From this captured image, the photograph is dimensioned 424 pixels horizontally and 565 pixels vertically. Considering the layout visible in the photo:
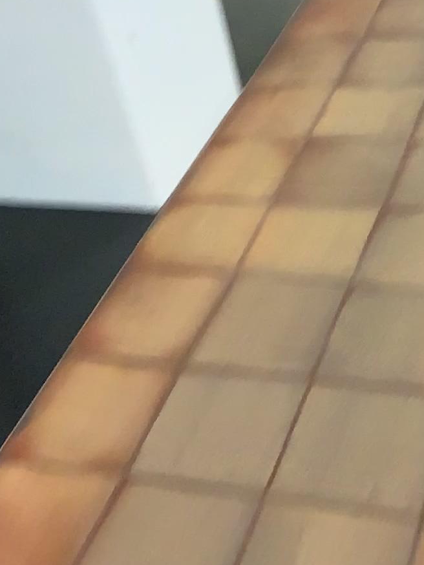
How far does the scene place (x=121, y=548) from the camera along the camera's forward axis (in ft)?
5.36

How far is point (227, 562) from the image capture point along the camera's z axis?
61.7 inches

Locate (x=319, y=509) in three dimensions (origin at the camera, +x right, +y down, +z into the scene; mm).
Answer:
(165, 343, 1596)

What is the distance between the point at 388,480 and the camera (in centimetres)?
160

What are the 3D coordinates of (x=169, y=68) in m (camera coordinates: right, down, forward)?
(-0.10, -0.48, 2.31)

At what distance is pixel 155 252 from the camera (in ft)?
7.17

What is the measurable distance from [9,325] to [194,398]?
48cm

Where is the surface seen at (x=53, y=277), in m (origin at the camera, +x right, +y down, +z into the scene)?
(-0.33, -0.01, 2.21)

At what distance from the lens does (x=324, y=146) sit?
2356 millimetres

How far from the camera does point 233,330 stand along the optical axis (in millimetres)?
1950

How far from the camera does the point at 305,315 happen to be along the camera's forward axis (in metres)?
1.93

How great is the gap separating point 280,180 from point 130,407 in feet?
2.24

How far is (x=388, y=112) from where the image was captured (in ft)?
7.90

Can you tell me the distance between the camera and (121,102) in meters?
2.15
